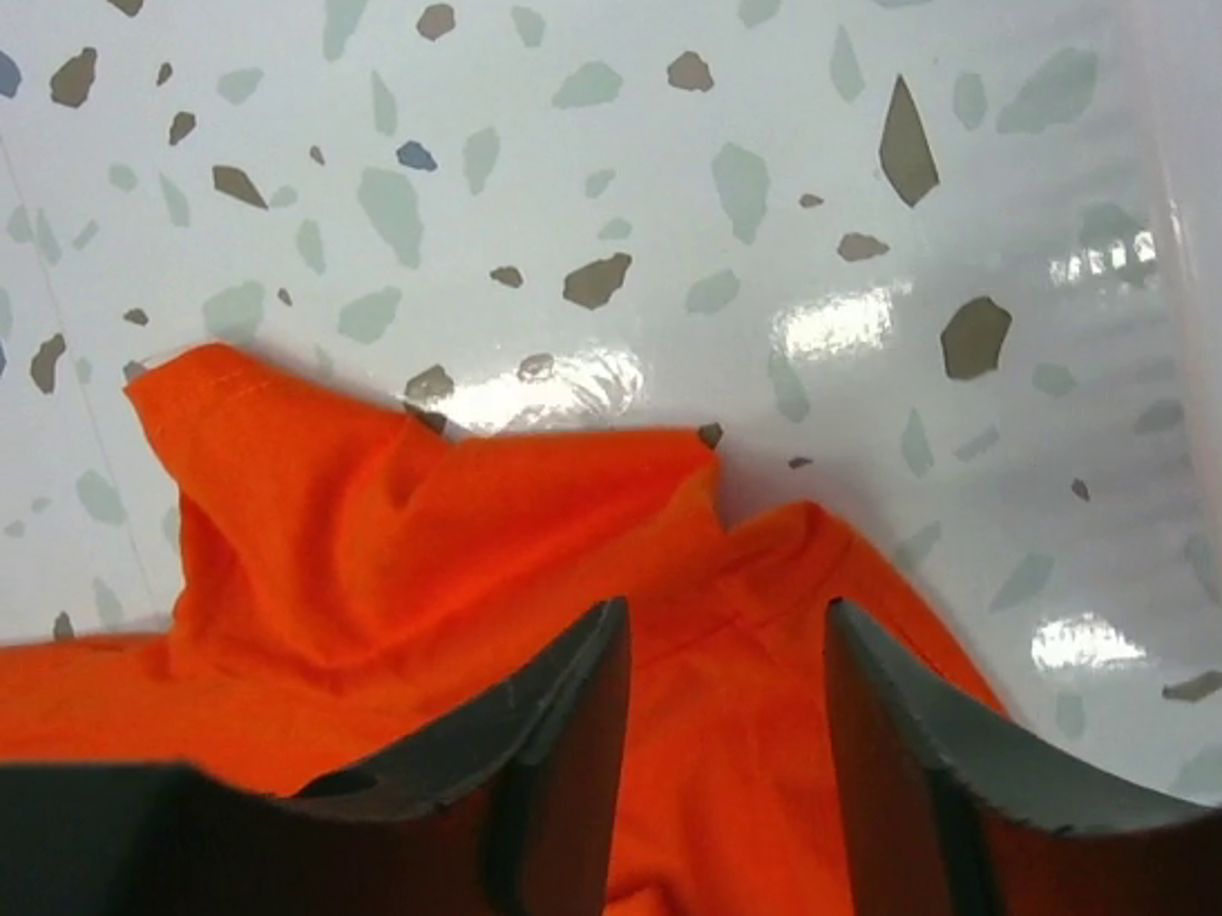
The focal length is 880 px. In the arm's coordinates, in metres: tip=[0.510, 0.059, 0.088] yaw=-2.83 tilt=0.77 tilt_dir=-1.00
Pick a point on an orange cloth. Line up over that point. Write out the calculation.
Orange cloth: pixel (380, 568)
Where the gripper would land: (782, 563)
Error right in the picture ≈ -0.109 m
Error up in the picture ≈ -0.008 m
Picture right, in the arm's axes = (cos(yaw), sin(yaw)) = (cos(-2.83), sin(-2.83)) = (-0.952, -0.307)
Picture up, in the arm's axes = (-sin(yaw), cos(yaw)) = (0.307, -0.952)
Move = error right × picture right + error up × picture up = -0.109 × (-0.952, -0.307) + (-0.008) × (0.307, -0.952) = (0.101, 0.041) m
Goal = tip + move = (0.510, 0.059) + (0.101, 0.041) = (0.611, 0.100) m
Distance to move = √(0.101² + 0.041²) = 0.109 m
Lined up before moving (within 0.02 m)? 0.109 ≥ 0.02, so no
